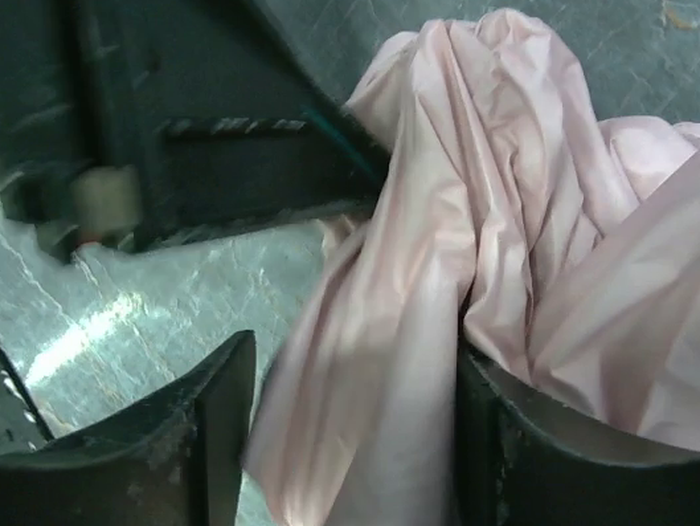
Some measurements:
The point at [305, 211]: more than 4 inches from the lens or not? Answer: Yes.
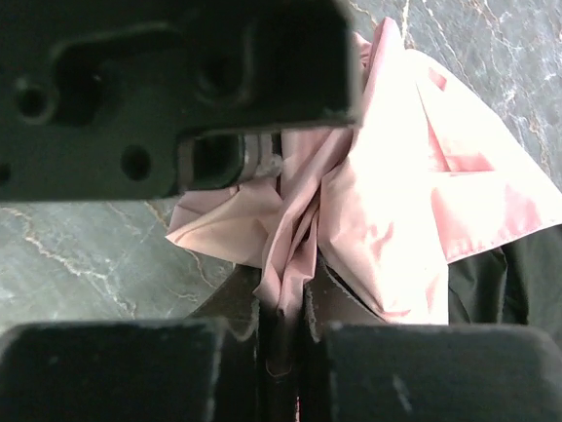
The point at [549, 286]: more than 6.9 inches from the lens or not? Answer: Yes.
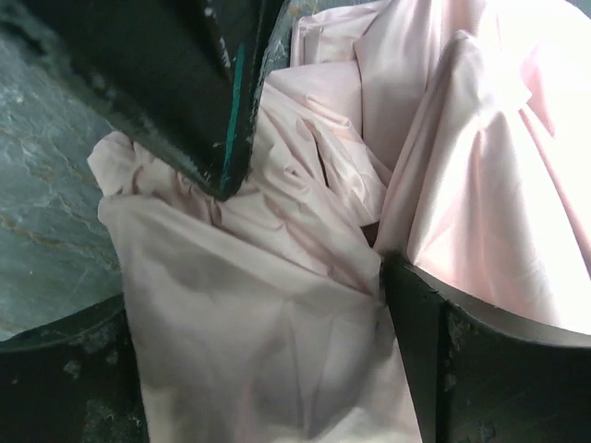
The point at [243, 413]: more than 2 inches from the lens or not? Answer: Yes.
